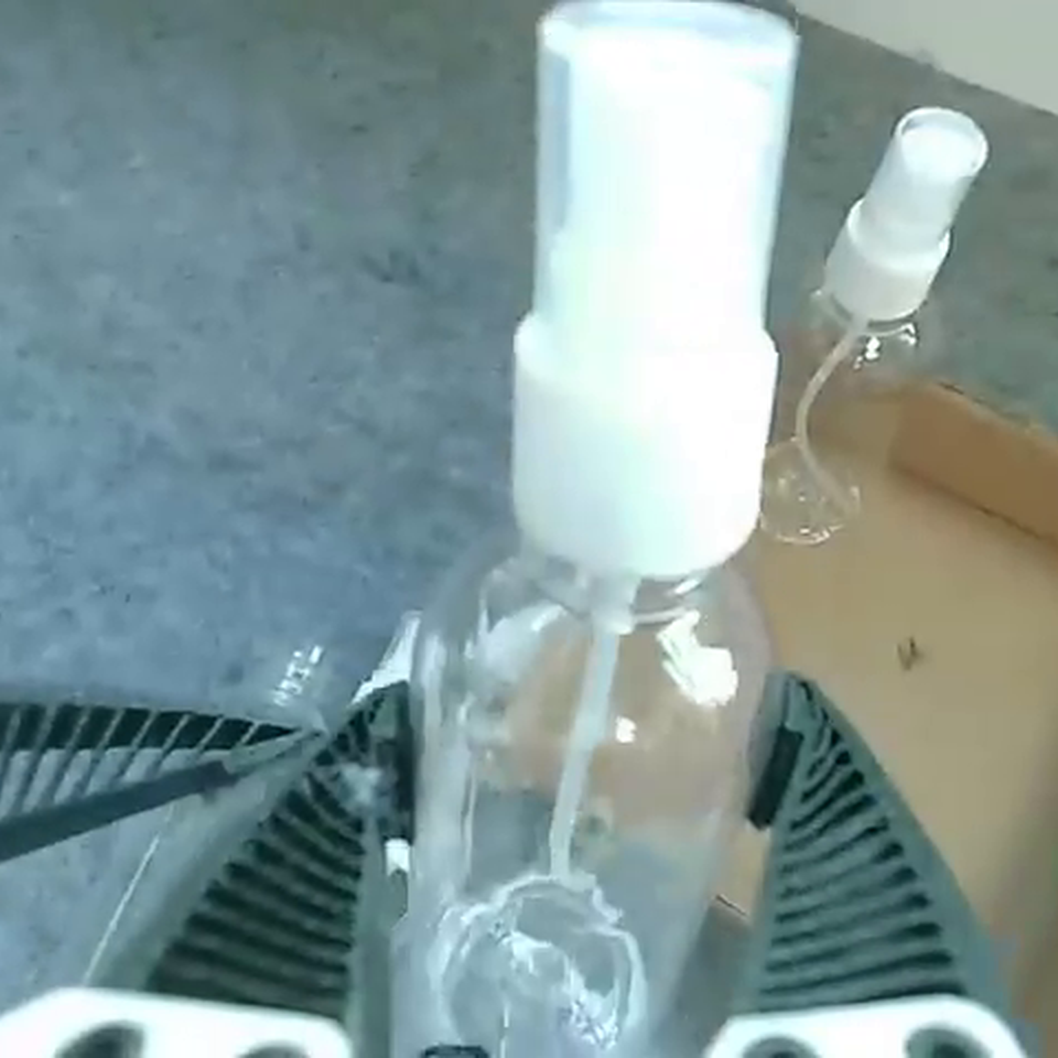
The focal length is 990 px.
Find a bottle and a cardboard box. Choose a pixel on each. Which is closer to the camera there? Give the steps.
Bottle: at (856, 358), depth ≈ 23.6 cm
Cardboard box: at (1037, 629), depth ≈ 29.2 cm
Depths: 23.6 < 29.2
Answer: bottle
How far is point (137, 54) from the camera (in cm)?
40.4
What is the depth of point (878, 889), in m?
0.090
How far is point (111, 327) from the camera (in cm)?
34.3
